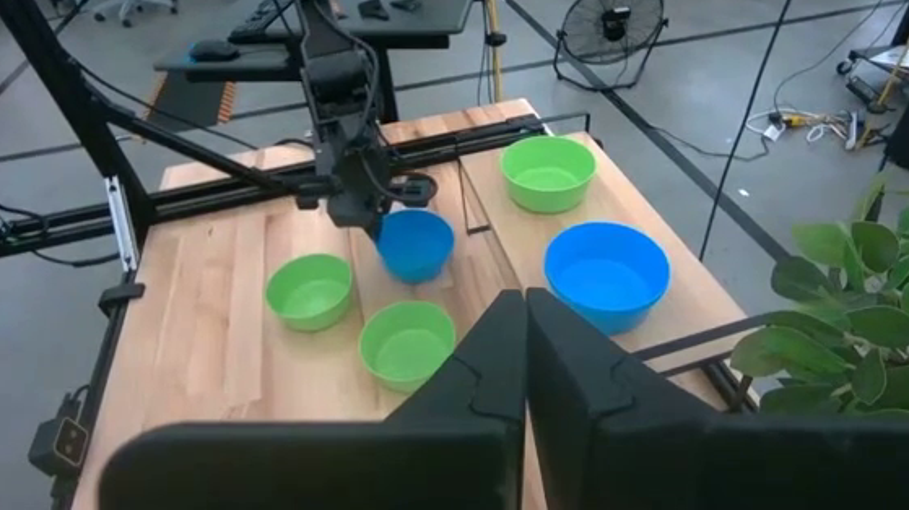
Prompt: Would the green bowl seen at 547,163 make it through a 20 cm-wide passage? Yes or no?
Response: yes

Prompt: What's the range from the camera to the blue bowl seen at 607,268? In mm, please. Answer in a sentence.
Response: The range from the camera to the blue bowl seen at 607,268 is 554 mm.

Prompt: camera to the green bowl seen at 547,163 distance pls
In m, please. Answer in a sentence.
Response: The range from the camera to the green bowl seen at 547,163 is 0.703 m.

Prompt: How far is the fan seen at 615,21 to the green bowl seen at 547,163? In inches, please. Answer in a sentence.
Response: Between the fan seen at 615,21 and the green bowl seen at 547,163, the distance is 96.0 in.

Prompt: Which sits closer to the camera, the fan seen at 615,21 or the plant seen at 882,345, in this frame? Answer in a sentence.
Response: The nearer to the camera, of the fan seen at 615,21 and the plant seen at 882,345, is the plant.

